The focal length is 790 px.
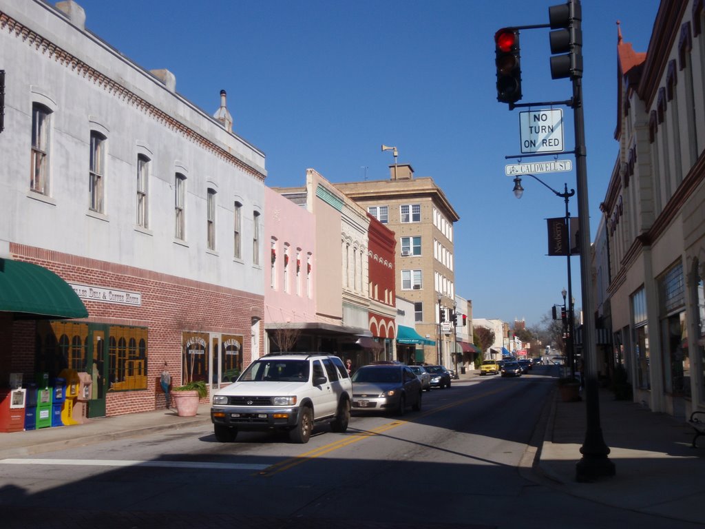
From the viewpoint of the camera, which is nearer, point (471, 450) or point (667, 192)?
point (471, 450)

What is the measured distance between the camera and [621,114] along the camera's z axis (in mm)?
27016

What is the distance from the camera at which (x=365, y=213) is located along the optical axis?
167 ft

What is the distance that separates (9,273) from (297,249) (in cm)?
2179

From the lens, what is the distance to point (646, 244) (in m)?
22.7

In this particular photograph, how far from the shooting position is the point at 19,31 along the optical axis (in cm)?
1853

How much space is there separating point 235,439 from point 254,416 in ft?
4.95

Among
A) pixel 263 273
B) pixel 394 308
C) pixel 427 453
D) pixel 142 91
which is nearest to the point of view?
pixel 427 453

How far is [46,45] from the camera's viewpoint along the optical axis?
1958cm

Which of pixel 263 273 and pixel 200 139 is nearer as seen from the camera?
pixel 200 139

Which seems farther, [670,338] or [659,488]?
[670,338]

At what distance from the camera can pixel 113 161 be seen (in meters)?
22.5

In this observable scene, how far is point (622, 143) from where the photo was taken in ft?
91.4

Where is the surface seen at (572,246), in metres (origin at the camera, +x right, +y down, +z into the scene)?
(8.39, -0.67, 29.94)

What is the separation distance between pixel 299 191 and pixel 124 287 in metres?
19.1

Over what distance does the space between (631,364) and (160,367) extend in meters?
17.8

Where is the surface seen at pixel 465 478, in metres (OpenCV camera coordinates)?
(1.68, 3.19, 11.71)

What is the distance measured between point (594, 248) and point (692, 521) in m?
50.4

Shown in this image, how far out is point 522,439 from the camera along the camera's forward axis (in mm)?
17547

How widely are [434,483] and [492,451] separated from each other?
14.1 feet

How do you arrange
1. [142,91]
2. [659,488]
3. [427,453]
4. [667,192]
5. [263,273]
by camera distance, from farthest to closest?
[263,273] → [142,91] → [667,192] → [427,453] → [659,488]

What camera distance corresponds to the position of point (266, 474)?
37.9 feet

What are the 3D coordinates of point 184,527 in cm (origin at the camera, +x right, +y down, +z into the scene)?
(-173, 271, 807)
